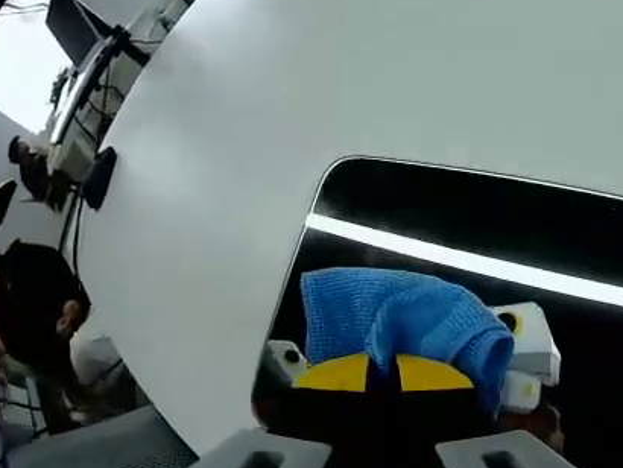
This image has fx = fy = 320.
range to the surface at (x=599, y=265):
3.6 inches
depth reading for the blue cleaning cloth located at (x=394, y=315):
4.4 inches
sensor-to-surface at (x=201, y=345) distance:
8.3 inches
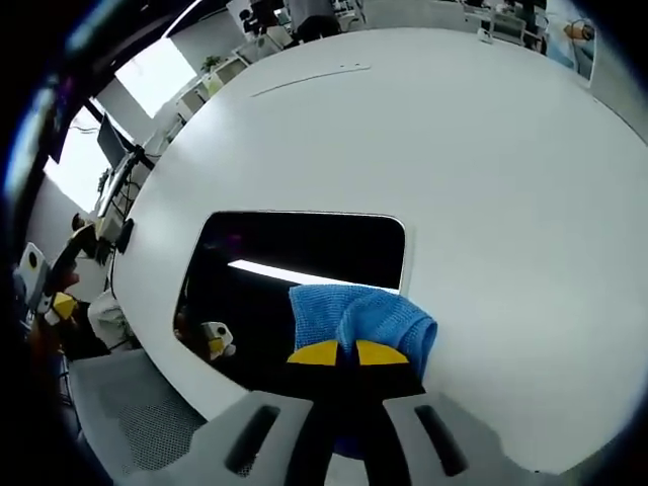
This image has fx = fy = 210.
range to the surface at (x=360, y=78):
11.1 inches
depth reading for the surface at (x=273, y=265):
6.8 inches
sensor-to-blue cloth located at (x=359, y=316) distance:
4.6 inches
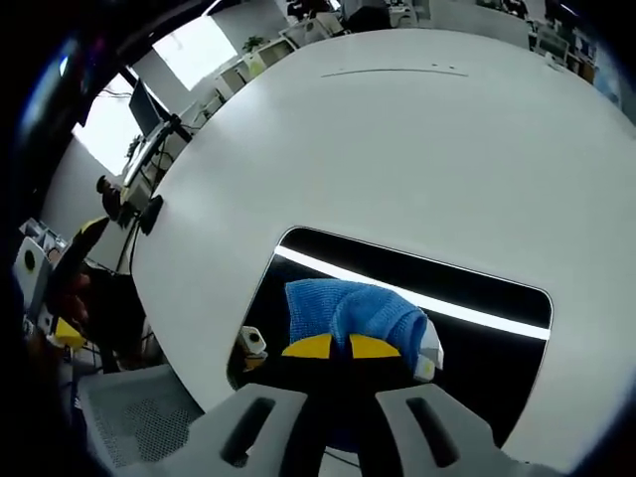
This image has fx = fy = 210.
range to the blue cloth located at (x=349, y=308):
4.5 inches
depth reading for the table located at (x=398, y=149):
7.5 inches
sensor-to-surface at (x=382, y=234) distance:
6.3 inches
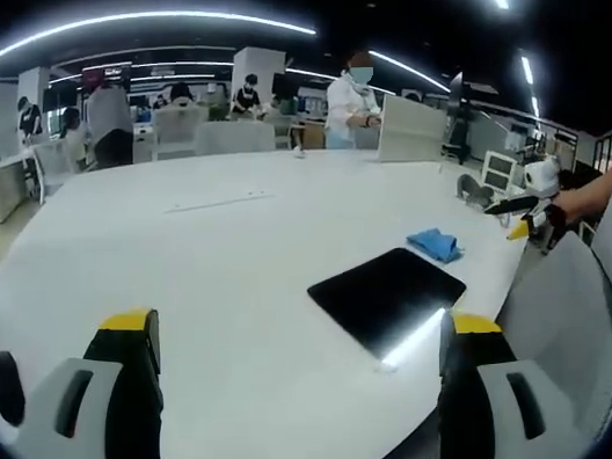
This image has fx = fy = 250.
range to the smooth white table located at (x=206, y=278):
15.0 inches
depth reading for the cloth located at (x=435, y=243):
20.0 inches
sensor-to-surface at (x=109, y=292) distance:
11.9 inches
